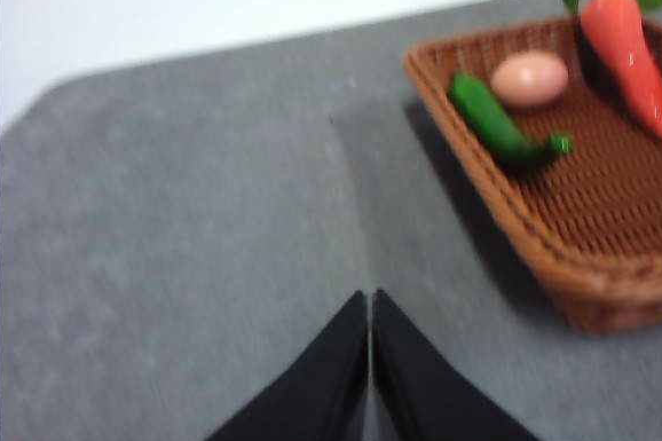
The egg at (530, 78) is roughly 2 in across.
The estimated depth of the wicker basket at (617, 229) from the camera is 12 in.
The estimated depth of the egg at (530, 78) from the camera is 16 in.
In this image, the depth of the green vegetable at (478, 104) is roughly 15 in.
